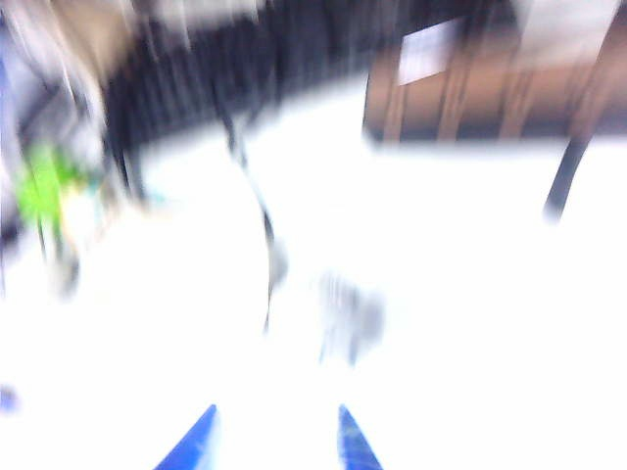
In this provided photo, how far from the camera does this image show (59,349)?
1.489ft

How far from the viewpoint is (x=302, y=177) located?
387 millimetres

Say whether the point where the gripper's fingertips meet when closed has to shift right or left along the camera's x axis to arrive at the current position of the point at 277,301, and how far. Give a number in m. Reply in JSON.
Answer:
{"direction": "left", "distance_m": 0.025}

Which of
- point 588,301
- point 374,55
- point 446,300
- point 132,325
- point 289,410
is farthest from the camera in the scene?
point 132,325

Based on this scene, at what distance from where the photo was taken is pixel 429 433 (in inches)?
11.20

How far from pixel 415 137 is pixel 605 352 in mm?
185

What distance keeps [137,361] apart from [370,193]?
25.9cm

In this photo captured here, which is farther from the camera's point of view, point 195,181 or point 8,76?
point 8,76

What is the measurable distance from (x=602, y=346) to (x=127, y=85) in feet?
1.57

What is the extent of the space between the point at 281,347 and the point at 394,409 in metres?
0.10

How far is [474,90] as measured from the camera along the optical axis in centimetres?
30.9

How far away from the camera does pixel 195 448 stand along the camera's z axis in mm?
79

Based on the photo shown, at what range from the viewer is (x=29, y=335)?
479 mm

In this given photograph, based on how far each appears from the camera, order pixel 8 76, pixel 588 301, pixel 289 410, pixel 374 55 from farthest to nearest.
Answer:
pixel 8 76 → pixel 374 55 → pixel 289 410 → pixel 588 301

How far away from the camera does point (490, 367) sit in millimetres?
280

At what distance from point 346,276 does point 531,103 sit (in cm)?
17.3

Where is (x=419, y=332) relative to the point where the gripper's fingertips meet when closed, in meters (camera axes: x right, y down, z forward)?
(0.078, 0.030, 0.209)

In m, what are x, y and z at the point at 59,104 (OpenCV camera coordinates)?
(-0.331, -0.165, 0.571)

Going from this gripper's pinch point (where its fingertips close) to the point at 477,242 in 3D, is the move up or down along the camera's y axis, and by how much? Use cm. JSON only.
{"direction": "up", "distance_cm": 3.1}

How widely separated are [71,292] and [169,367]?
164mm

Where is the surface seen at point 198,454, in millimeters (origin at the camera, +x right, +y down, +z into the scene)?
(-21, 39, 79)

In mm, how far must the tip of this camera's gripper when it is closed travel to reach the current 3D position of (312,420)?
245

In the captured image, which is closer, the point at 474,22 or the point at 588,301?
the point at 588,301

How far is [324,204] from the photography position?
0.37 metres

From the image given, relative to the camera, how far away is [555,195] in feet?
0.96

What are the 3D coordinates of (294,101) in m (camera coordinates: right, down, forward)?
(-0.023, -0.124, 0.416)

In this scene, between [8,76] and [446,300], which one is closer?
[446,300]
